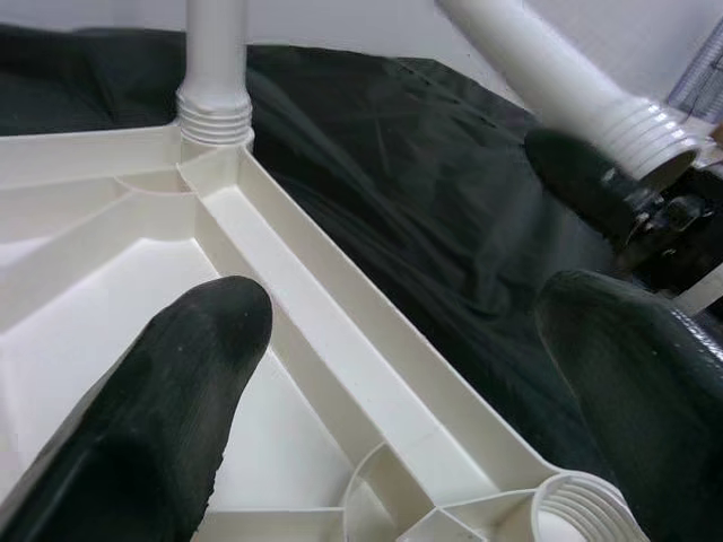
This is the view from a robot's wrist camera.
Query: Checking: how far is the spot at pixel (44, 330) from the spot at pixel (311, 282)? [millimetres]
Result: 143 millimetres or so.
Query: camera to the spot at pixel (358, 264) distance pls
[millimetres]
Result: 334 millimetres from the camera.
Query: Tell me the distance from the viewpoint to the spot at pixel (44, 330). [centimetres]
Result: Maybe 21.6 centimetres.
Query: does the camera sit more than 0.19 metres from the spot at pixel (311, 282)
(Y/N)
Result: Y
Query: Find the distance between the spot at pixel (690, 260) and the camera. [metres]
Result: I'd estimate 0.175 metres.
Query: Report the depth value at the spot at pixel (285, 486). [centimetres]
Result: Approximately 19.1 centimetres.
